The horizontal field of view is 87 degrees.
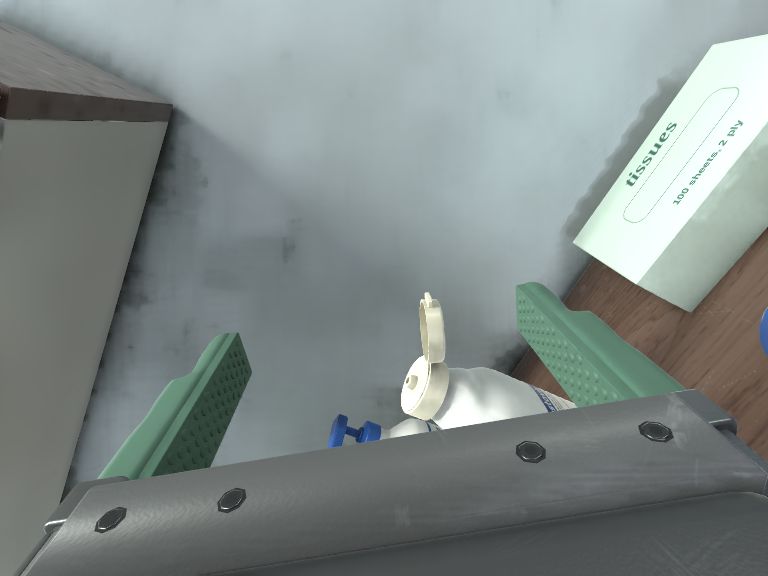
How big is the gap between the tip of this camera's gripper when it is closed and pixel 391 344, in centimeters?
35.9

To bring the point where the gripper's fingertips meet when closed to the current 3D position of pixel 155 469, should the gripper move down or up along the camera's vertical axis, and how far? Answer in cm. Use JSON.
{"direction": "down", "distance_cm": 2.6}

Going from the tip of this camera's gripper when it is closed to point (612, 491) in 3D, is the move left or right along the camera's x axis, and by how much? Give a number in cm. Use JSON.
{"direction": "right", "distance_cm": 3.4}

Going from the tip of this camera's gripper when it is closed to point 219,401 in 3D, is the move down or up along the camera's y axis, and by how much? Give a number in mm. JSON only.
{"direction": "down", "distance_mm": 20}

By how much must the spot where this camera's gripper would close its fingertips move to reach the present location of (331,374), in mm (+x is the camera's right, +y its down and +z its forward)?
(-68, 97, 367)

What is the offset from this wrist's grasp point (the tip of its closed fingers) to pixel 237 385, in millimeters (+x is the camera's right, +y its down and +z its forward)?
(-53, 19, -14)

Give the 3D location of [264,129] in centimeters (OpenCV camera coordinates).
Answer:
(-12.3, -16.4, 41.4)

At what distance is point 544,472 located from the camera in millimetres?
62

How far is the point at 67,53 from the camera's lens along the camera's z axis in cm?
37.4

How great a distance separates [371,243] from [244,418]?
30.2 cm

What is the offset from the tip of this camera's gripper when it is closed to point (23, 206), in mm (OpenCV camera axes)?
(-234, -70, 99)

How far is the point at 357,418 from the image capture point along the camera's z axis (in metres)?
0.559

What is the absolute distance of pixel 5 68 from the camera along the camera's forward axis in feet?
0.789

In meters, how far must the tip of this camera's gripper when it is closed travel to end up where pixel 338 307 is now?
0.335

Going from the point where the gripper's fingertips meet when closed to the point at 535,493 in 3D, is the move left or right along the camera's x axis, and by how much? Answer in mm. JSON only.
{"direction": "right", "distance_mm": 24}

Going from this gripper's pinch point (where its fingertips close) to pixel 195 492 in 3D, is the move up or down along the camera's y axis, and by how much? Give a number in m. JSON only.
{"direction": "down", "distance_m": 0.019}

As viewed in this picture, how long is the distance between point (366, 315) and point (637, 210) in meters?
0.303

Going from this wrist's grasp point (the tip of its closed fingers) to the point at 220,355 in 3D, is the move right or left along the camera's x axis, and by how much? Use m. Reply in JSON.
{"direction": "left", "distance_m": 0.057}

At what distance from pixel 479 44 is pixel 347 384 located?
1.378 ft

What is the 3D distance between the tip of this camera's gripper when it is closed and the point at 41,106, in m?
0.252
